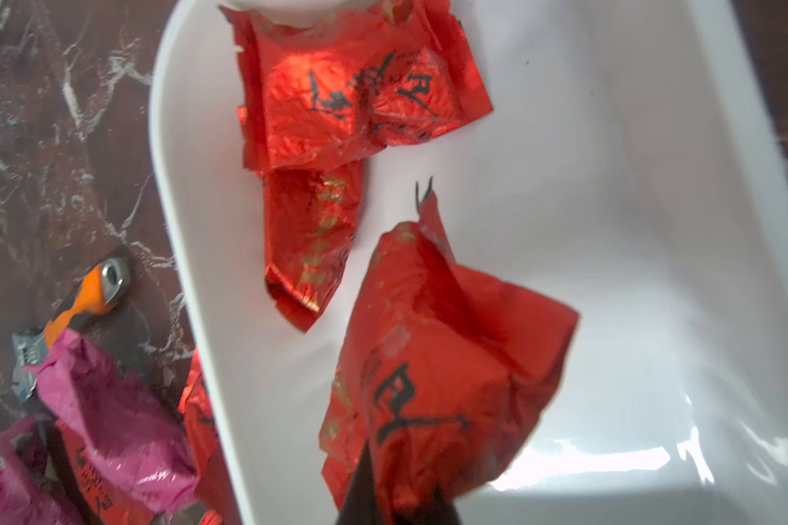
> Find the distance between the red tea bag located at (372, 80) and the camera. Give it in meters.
Roughly 0.129 m from the viewpoint.
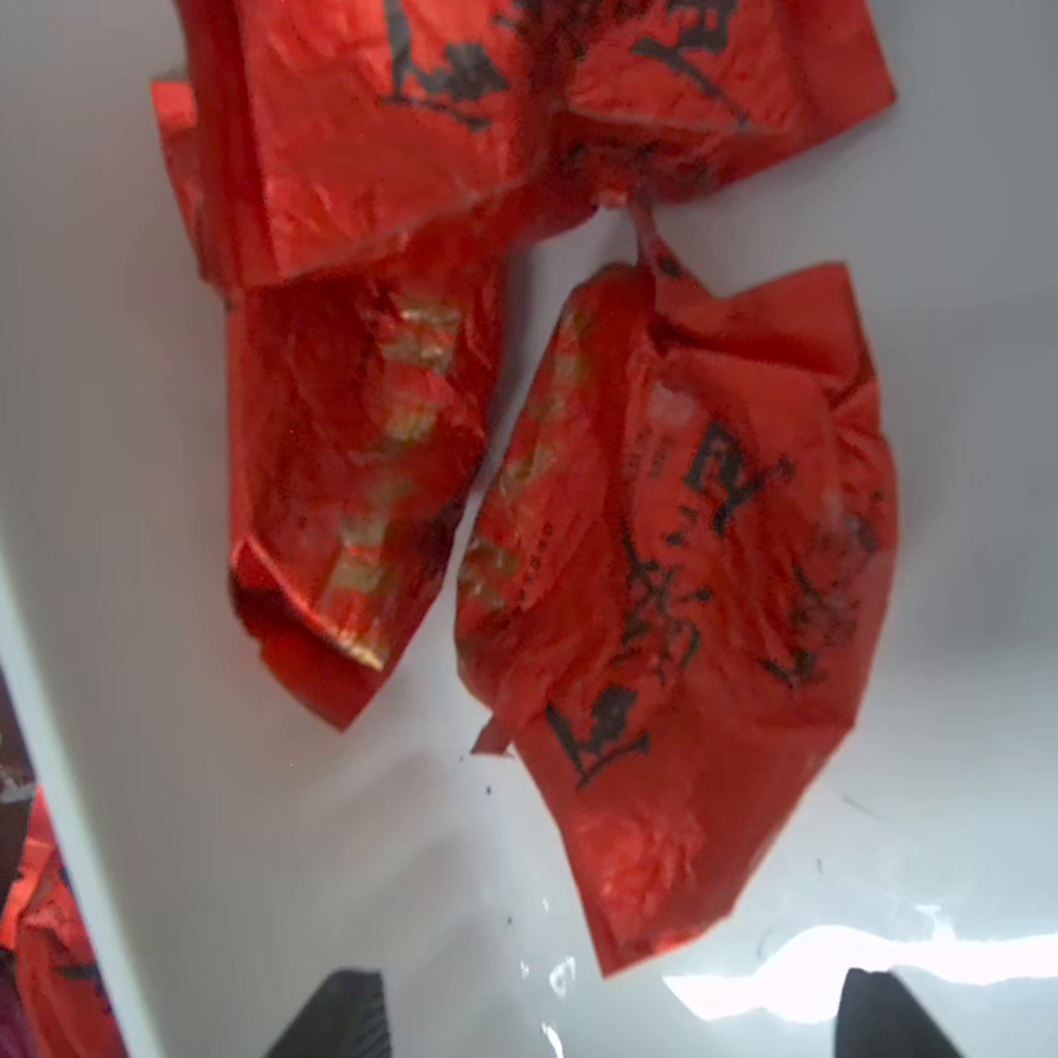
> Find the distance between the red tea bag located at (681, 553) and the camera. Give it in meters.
Roughly 0.106 m from the viewpoint.
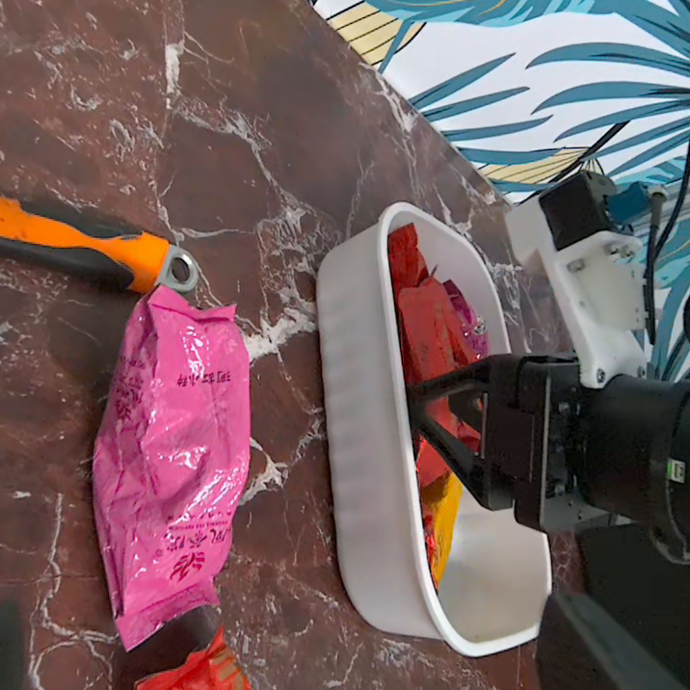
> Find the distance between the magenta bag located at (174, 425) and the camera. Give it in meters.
Roughly 0.266 m from the viewpoint.
